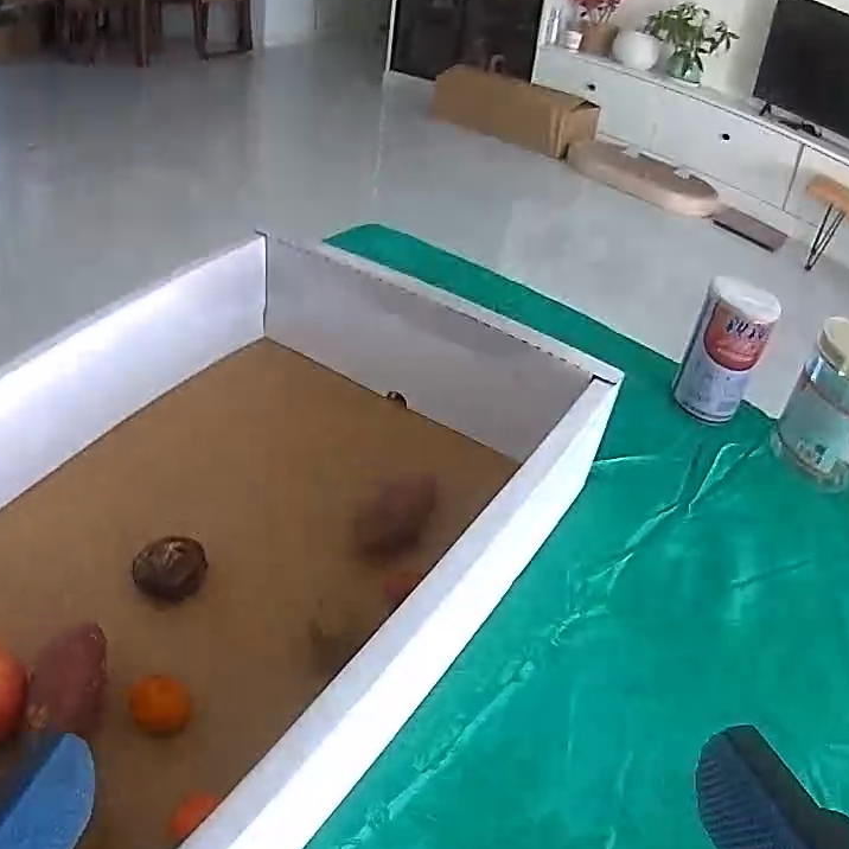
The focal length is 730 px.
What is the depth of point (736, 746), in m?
0.095
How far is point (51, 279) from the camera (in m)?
1.778
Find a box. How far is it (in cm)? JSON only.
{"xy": [534, 116], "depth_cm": 250.6}
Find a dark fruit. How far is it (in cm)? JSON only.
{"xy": [172, 566], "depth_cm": 41.6}
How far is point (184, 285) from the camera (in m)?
0.507
